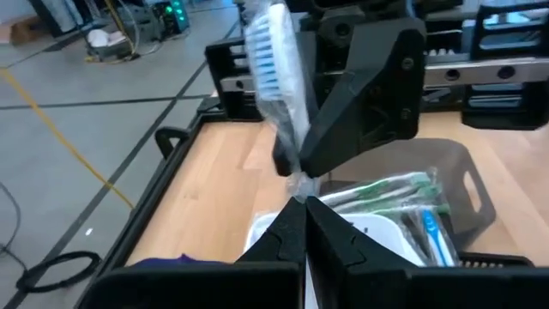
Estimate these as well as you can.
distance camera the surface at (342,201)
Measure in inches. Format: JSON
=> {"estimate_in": 13.4}
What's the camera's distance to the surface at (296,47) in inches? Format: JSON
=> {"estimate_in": 3.9}
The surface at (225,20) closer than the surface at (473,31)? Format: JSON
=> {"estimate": false}
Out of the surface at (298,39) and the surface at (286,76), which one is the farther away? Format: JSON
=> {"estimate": "surface at (298,39)"}
